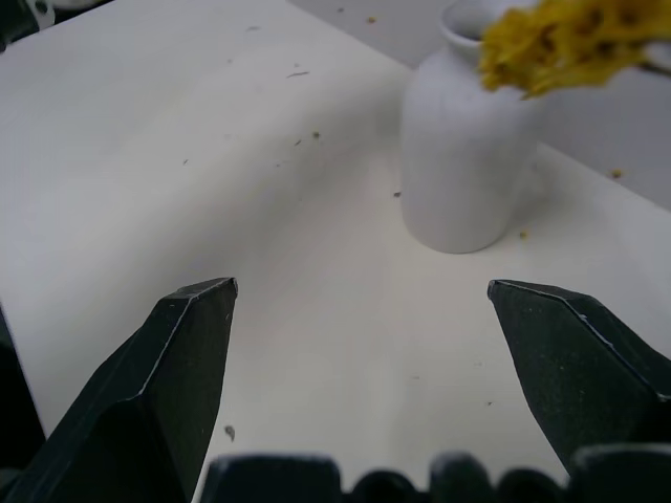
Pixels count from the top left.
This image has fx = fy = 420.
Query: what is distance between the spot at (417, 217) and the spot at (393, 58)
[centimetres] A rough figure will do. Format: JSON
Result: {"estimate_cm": 23}
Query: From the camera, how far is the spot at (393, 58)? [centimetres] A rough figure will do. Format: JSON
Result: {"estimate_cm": 43}
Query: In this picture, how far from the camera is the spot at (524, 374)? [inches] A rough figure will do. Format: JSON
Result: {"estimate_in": 4}
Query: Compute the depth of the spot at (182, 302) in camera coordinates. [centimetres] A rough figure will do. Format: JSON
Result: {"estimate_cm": 8}
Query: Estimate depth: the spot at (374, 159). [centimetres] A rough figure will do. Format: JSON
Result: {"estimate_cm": 35}
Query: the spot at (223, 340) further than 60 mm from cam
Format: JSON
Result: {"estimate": true}
